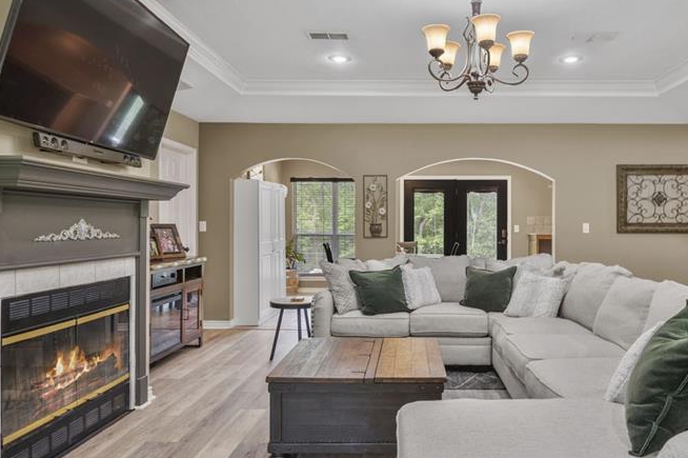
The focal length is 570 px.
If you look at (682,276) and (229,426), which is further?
(682,276)

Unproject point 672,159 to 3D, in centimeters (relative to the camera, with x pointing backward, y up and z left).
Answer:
(-619, 80, -382)

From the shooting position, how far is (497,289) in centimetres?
464

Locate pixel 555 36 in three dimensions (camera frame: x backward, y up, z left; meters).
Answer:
(-4.16, 1.48, -1.63)

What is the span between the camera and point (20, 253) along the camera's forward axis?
2818 mm

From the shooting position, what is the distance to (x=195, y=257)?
6.12m

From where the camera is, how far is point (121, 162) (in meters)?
3.58

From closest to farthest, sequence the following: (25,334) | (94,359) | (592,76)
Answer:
(25,334) → (94,359) → (592,76)

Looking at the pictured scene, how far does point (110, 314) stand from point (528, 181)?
7595 millimetres

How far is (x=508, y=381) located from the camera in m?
3.63

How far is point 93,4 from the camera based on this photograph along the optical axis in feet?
9.21

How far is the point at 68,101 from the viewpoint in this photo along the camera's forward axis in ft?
9.38

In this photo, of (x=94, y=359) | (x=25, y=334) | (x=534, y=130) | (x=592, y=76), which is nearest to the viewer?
(x=25, y=334)

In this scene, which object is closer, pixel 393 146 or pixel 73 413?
pixel 73 413

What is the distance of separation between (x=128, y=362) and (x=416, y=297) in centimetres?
217

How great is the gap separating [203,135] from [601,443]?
5874mm

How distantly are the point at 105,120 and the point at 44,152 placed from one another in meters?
0.37

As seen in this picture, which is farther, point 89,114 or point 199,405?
point 199,405

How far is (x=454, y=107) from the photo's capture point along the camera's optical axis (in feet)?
19.8

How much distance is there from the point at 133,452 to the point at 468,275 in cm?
285

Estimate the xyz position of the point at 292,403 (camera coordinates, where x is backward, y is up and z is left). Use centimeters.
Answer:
(-295, -87, 24)

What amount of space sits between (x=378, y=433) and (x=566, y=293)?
2109 millimetres

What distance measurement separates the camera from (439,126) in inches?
256
